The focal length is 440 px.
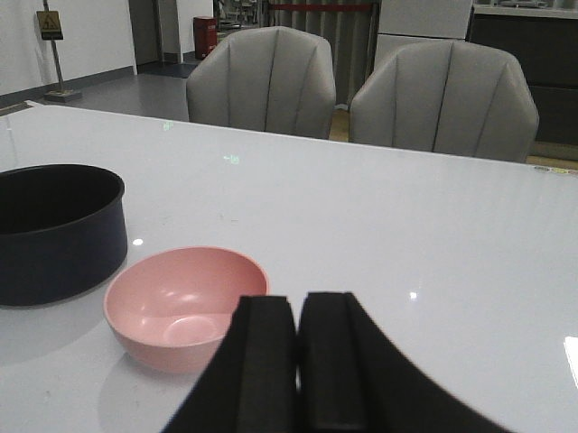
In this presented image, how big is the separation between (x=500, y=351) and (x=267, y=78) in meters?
1.172

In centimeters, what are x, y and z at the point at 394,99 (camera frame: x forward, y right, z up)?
(124.9, 30.2, 29.8)

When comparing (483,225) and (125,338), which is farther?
(483,225)

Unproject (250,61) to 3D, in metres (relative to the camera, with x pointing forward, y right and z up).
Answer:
(1.403, -0.113, 0.454)

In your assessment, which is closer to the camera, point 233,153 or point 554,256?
point 554,256

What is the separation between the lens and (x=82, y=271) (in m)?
0.435

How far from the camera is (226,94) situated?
1416 millimetres

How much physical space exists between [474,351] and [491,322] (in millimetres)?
49

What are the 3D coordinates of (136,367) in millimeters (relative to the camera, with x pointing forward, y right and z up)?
(371, -124, -134)

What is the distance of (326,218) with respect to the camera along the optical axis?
0.618m

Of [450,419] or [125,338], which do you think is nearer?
[450,419]

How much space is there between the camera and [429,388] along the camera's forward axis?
0.081 metres

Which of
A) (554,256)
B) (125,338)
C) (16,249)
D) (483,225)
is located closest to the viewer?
(125,338)

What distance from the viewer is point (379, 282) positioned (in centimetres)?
48.8

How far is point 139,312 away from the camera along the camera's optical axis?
387 mm

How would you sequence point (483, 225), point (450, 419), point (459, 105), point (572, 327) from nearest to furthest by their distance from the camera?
point (450, 419) < point (572, 327) < point (483, 225) < point (459, 105)

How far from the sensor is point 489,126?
3.822ft

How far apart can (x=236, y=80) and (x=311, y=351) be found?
1393mm

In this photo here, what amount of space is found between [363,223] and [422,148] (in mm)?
751

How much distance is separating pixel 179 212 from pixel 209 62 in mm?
884

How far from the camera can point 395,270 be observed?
0.511 metres

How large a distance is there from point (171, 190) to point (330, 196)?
0.244 meters

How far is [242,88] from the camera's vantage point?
1420 millimetres
